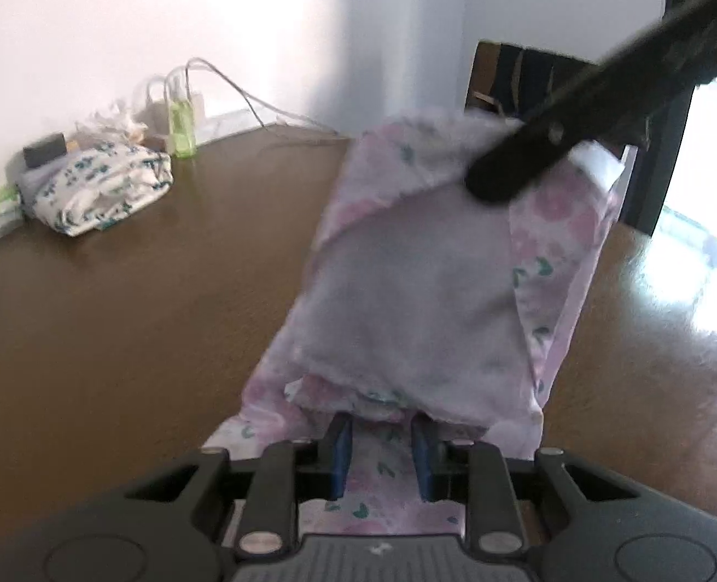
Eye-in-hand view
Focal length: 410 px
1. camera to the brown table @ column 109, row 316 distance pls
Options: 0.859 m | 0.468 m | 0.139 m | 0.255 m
0.255 m
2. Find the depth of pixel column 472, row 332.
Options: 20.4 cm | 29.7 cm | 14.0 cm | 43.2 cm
14.0 cm
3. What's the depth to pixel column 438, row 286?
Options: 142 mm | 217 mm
142 mm
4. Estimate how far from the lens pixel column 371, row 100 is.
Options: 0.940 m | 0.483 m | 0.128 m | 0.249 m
0.940 m
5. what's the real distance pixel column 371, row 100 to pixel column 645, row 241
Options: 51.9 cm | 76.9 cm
76.9 cm
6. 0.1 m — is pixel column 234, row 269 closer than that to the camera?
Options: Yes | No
No
